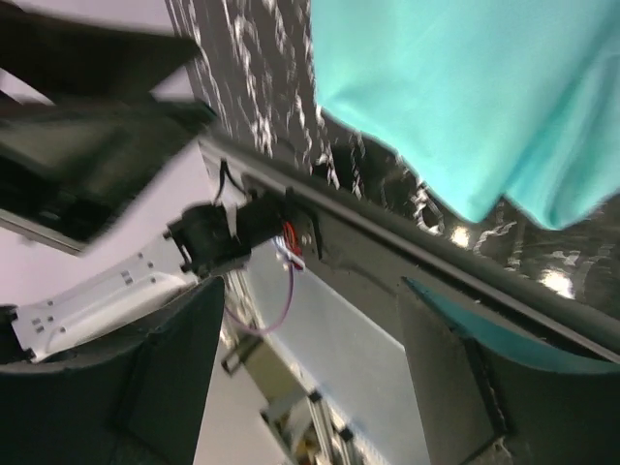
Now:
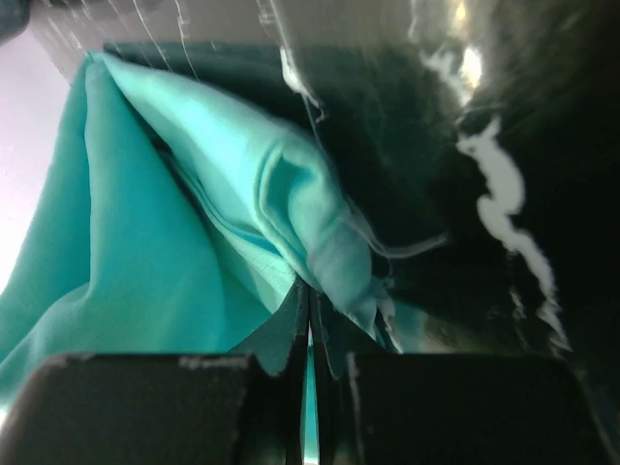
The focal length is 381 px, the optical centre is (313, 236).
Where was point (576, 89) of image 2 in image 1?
moved
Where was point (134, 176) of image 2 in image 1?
out of view
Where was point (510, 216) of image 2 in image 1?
moved
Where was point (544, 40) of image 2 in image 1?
moved
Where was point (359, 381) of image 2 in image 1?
on the gripper
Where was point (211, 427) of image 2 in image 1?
on the gripper
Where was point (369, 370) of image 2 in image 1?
on the gripper
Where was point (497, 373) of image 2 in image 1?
on the gripper
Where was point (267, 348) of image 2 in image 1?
on the gripper
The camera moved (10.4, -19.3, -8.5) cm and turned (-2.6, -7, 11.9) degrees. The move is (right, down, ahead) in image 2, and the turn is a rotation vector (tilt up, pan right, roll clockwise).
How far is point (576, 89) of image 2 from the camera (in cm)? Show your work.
In image 1: it moved, so can't triangulate
Depth ≈ 3.4 cm
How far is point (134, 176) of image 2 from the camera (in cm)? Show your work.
In image 1: out of view, so can't triangulate
Depth ≈ 15.6 cm
